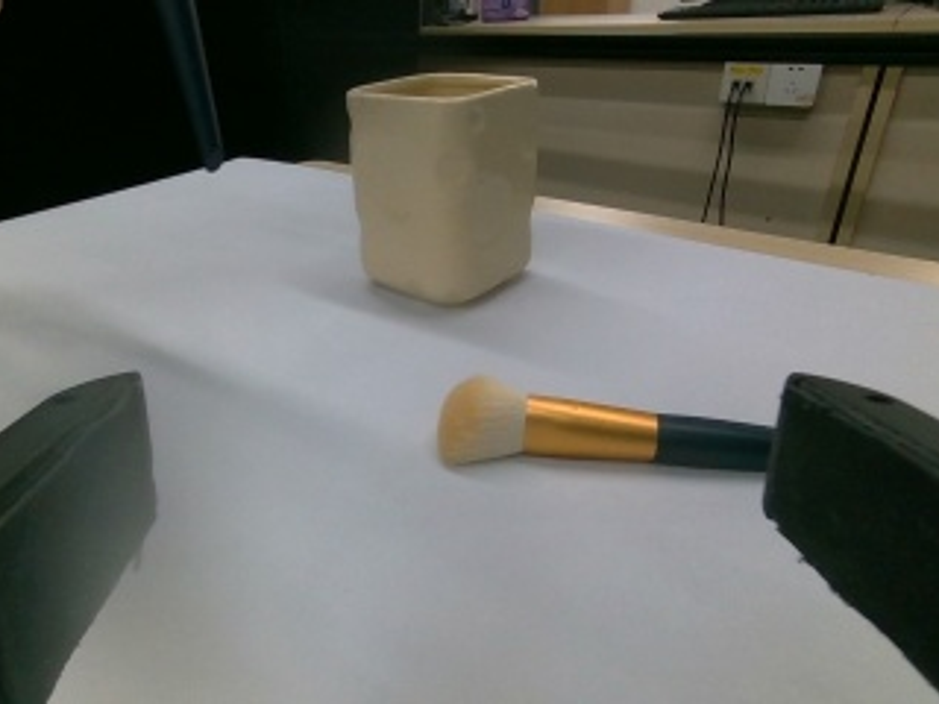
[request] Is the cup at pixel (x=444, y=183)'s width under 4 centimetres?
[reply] No.
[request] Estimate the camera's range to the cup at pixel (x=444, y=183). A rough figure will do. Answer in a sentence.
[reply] The z-distance from the camera to the cup at pixel (x=444, y=183) is 31 centimetres.
